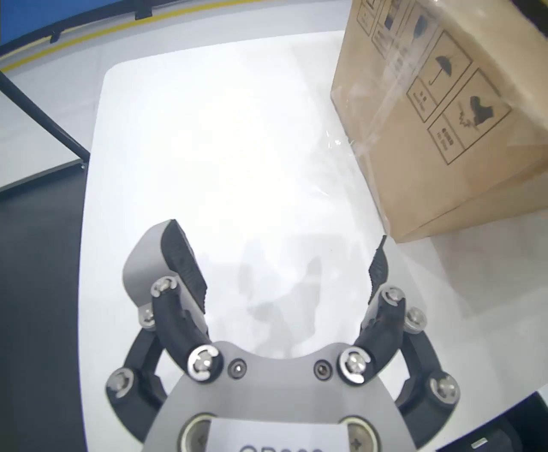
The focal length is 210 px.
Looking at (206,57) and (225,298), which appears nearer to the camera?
(225,298)

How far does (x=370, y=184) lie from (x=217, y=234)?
0.19 m

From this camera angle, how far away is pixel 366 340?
0.209 ft

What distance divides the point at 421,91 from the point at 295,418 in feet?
0.66

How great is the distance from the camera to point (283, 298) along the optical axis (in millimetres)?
205

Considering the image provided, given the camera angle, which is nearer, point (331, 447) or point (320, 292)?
point (331, 447)

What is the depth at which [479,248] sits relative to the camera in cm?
22.7

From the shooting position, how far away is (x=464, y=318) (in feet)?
0.66

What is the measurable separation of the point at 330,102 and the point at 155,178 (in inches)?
10.44

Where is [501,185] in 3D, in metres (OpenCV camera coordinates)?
(0.129, -0.024, 0.109)

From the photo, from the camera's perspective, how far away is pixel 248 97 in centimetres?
29.8

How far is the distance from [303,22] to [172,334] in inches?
83.59

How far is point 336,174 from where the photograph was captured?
0.840ft

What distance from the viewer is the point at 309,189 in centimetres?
24.8

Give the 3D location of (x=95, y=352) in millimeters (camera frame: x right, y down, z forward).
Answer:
(-176, 121, 181)

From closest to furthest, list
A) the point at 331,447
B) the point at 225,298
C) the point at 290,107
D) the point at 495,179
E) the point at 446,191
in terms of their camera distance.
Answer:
the point at 331,447 < the point at 495,179 < the point at 446,191 < the point at 225,298 < the point at 290,107

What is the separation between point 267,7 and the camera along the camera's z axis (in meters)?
1.53

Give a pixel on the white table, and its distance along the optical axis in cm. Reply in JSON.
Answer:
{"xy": [214, 129], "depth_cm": 27.7}
